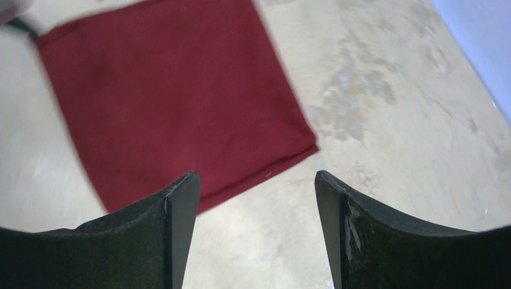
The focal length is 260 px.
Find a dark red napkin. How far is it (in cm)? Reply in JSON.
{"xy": [178, 102], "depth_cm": 30.7}
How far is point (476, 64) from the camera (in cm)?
44.4
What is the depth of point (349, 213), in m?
0.095
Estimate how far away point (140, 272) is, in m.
0.075
